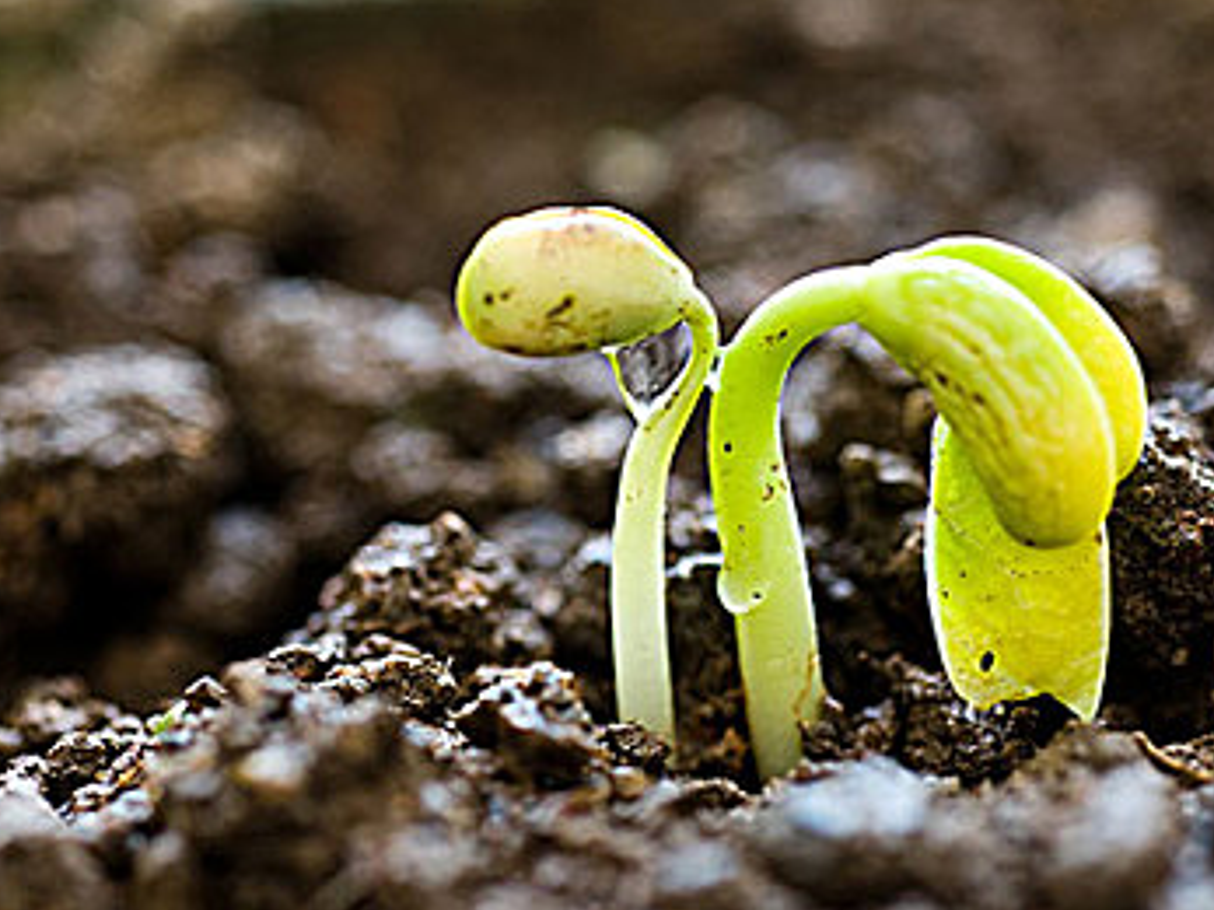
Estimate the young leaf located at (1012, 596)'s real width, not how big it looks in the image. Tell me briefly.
Around 0.012 metres across.

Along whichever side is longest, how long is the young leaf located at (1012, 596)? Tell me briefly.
I'd say 0.021 metres.

